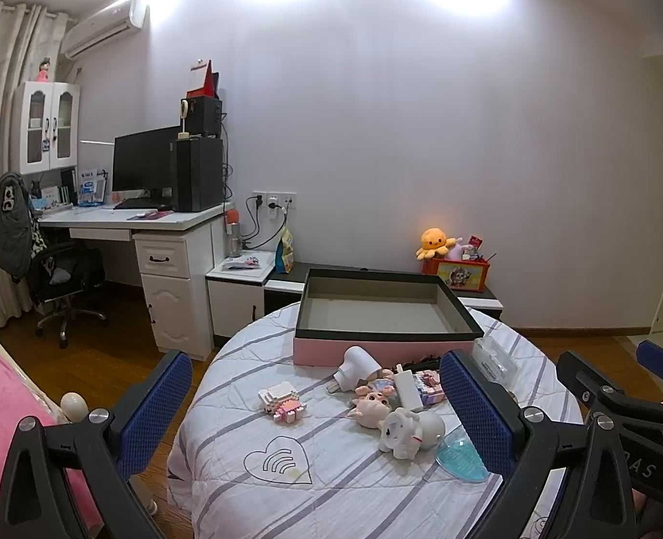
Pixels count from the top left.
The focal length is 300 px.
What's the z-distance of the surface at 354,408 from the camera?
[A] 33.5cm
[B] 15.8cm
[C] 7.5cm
[A]
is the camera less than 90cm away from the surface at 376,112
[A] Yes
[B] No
[B]
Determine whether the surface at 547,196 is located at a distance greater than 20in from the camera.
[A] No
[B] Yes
[B]
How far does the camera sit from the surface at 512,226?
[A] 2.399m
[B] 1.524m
[B]
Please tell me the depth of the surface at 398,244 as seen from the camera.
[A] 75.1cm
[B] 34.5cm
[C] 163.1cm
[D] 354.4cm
[C]
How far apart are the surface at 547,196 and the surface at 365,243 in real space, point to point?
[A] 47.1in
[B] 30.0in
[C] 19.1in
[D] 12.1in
[A]
